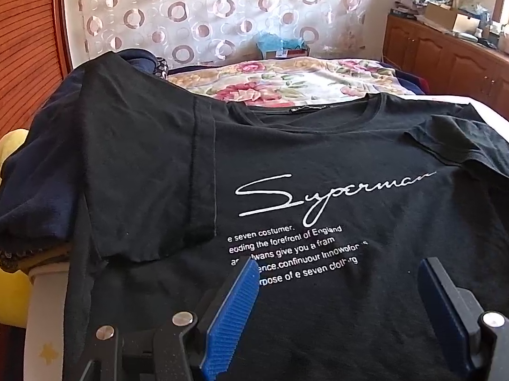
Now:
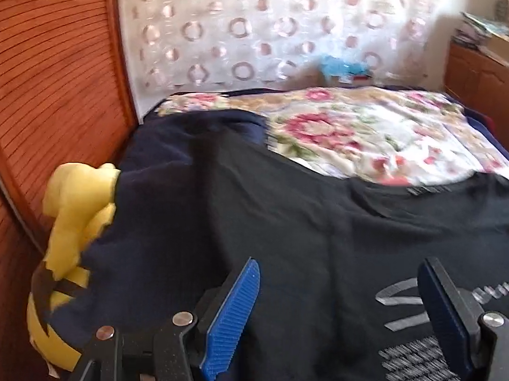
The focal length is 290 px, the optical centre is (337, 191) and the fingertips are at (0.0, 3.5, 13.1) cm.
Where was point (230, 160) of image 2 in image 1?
[109, 71]
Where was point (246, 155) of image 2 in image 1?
[125, 71]
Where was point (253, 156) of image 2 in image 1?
[134, 74]
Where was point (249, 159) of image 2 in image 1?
[129, 75]
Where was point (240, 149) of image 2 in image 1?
[120, 65]
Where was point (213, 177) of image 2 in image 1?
[91, 86]
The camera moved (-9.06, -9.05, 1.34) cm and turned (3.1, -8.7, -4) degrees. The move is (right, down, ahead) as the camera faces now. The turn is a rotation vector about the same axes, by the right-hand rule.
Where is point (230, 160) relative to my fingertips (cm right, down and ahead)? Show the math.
Same point in image 1: (109, 71)
Lens distortion: too large to triangulate
Depth by eye ≈ 21.0 cm
Right of the camera ≈ -8.2 cm
Down from the camera ≈ -2.4 cm
From the fingertips = (right, down, depth) − fingertips = (-8.2, -2.4, 21.0) − (0.0, 3.5, 13.1) = (-8.2, -5.9, 7.9) cm
Between the fingers? no
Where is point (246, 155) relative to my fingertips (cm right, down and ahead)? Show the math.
Same point in image 1: (125, 71)
Lens distortion: too large to triangulate
Depth by eye ≈ 22.7 cm
Right of the camera ≈ -7.5 cm
Down from the camera ≈ -2.9 cm
From the fingertips = (right, down, depth) − fingertips = (-7.5, -2.9, 22.7) − (0.0, 3.5, 13.1) = (-7.5, -6.4, 9.6) cm
Between the fingers? no
